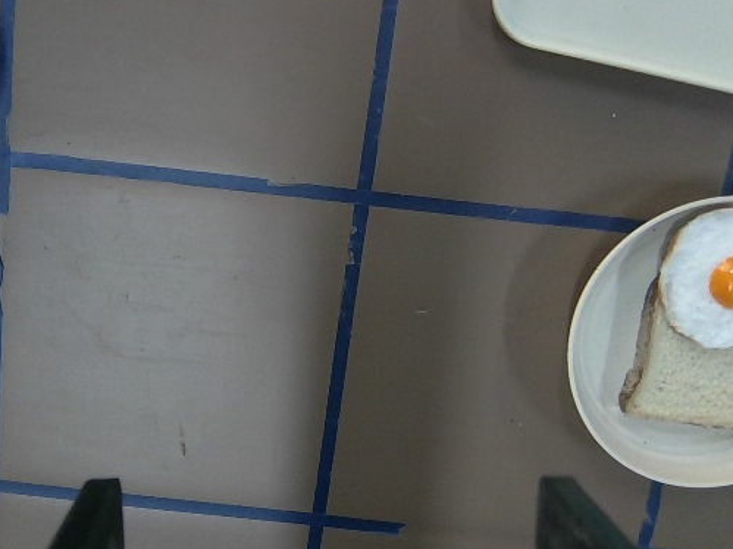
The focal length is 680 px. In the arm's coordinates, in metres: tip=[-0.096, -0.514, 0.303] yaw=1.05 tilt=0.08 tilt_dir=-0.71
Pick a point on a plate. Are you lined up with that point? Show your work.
Plate: at (676, 454)
Spot straight below the gripper: (296, 254)
Error right in the picture ≈ 0.267 m
Error up in the picture ≈ -0.141 m
Picture right, in the arm's axes = (cos(yaw), sin(yaw)) = (cos(1.05), sin(1.05)) = (0.498, 0.867)
Picture up, in the arm's axes = (-sin(yaw), cos(yaw)) = (-0.867, 0.498)
Move = error right × picture right + error up × picture up = 0.267 × (0.498, 0.867) + (-0.141) × (-0.867, 0.498) = (0.255, 0.161) m
Target = tip + move = (-0.096, -0.514) + (0.255, 0.161) = (0.159, -0.353) m
Length of the move = √(0.255² + 0.161²) = 0.302 m
Lined up (within 0.02 m)? 0.302 ≥ 0.02, so no
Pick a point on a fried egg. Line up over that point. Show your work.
Fried egg: at (699, 263)
Spot straight below the gripper: (296, 254)
Error right in the picture ≈ 0.256 m
Error up in the picture ≈ -0.001 m
Picture right, in the arm's axes = (cos(yaw), sin(yaw)) = (cos(1.05), sin(1.05)) = (0.498, 0.867)
Picture up, in the arm's axes = (-sin(yaw), cos(yaw)) = (-0.867, 0.498)
Move = error right × picture right + error up × picture up = 0.256 × (0.498, 0.867) + (-0.001) × (-0.867, 0.498) = (0.128, 0.221) m
Target = tip + move = (-0.096, -0.514) + (0.128, 0.221) = (0.032, -0.293) m
Length of the move = √(0.128² + 0.221²) = 0.255 m
Lined up before the move (within 0.02 m)? 0.255 ≥ 0.02, so no
